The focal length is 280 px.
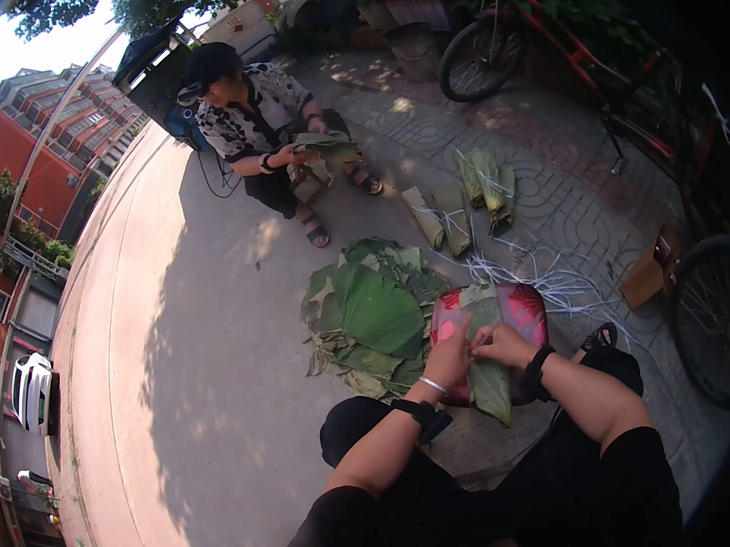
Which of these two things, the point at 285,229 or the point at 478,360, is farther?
the point at 285,229

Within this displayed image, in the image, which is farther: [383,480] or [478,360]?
[478,360]

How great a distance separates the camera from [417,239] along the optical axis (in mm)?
1138

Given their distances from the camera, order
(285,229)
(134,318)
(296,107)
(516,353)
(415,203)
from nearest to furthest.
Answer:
1. (516,353)
2. (296,107)
3. (415,203)
4. (285,229)
5. (134,318)

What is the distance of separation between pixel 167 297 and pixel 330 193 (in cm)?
146.4

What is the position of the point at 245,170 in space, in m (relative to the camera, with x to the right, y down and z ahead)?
(-0.449, -0.402, 0.950)

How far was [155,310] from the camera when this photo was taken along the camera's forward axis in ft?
5.674

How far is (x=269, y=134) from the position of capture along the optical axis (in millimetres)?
975

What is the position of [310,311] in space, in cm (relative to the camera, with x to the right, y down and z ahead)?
(-20.8, 14.7, 106.7)

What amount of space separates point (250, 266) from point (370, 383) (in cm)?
96.5

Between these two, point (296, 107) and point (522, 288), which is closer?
point (522, 288)

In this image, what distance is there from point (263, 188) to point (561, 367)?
108.9 centimetres

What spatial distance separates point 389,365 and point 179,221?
2.377m

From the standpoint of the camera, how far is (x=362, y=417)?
0.439 metres

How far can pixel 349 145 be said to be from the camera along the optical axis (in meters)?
0.749

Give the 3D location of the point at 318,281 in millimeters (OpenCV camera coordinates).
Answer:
(-189, 33, 1122)

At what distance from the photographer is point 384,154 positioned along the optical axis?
4.412 feet

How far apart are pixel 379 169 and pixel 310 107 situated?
50.6 cm

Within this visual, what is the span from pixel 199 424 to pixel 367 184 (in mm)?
1534

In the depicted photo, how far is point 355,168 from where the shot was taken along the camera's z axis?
1386mm

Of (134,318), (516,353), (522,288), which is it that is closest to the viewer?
(516,353)

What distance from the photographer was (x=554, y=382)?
1.167 feet

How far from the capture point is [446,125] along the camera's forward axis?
1.250 metres
